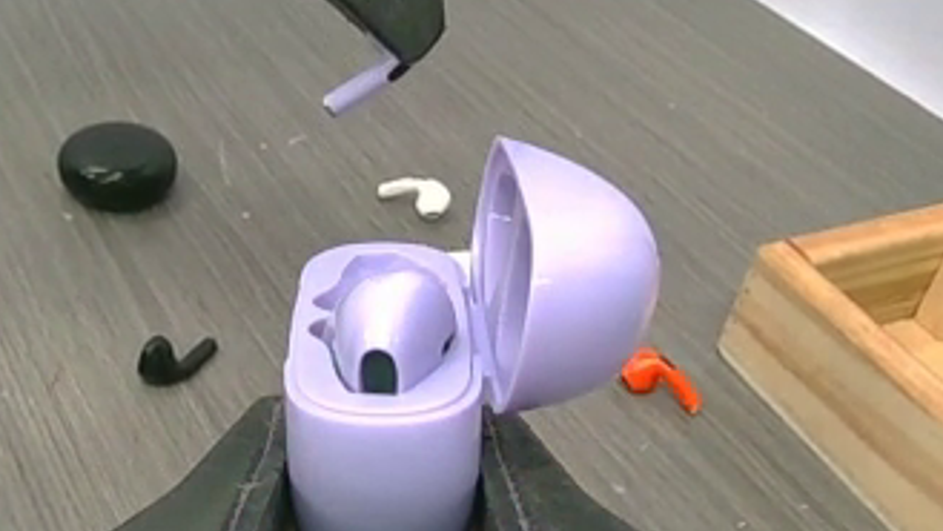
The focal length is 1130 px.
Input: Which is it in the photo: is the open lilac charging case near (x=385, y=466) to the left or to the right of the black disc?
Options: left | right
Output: right
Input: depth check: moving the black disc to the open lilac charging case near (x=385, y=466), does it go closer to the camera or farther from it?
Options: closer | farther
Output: closer
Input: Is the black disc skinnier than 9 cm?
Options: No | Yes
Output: Yes
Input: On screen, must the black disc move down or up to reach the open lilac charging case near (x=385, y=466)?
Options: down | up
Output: down
